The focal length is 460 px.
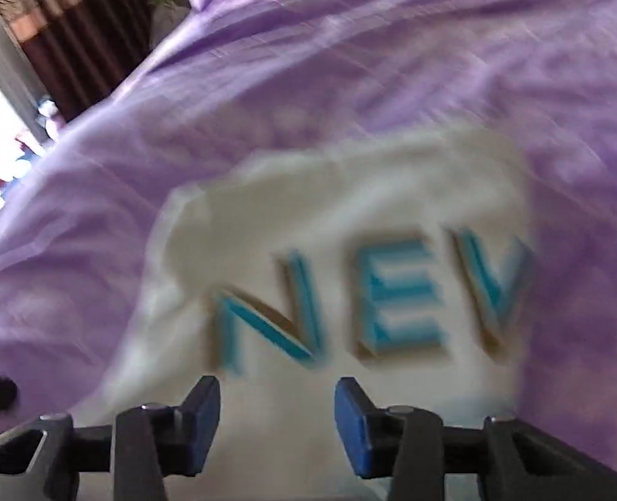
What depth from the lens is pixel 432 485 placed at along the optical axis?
0.065 meters

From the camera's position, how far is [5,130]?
1704mm

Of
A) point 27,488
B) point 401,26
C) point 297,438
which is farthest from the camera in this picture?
point 401,26

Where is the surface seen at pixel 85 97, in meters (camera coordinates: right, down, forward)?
(-0.743, -0.531, 1.389)

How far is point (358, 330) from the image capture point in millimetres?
269

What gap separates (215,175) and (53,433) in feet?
1.174

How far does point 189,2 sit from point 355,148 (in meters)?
1.734

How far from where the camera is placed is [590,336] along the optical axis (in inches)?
9.79

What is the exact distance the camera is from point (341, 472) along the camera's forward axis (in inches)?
8.93

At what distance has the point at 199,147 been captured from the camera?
1.400 ft

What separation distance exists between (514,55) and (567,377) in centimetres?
33.7

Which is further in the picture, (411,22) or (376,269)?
(411,22)

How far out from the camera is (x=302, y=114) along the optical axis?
43.3 cm

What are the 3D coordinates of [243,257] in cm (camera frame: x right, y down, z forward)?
(-4.6, 0.5, 32.7)

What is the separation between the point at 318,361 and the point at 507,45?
1.296 feet

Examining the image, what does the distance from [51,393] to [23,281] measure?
124 mm

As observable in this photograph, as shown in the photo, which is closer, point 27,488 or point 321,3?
point 27,488

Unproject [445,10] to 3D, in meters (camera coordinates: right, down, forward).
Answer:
(0.168, -0.289, 0.490)

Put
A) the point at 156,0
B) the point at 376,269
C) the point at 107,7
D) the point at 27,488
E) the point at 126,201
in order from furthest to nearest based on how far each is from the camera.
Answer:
the point at 156,0
the point at 107,7
the point at 126,201
the point at 376,269
the point at 27,488

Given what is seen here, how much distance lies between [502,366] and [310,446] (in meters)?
0.114

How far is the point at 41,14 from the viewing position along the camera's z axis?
1.161 m

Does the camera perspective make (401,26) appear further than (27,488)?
Yes

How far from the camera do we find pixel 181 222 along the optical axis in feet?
1.151
